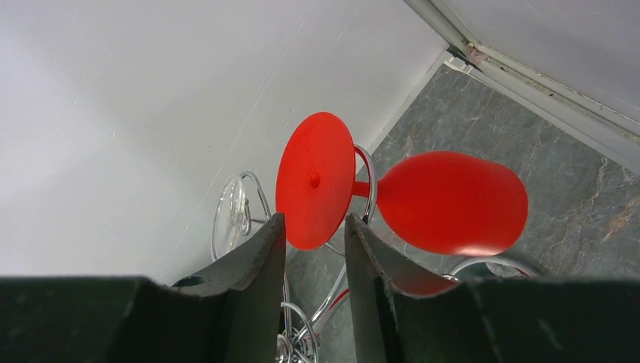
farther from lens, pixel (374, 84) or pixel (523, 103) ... Pixel (374, 84)
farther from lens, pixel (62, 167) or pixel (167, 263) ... Pixel (167, 263)
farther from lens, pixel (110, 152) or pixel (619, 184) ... Pixel (110, 152)
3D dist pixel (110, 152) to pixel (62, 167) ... 63 mm
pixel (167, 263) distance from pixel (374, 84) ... 511 mm
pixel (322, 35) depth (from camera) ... 452 mm
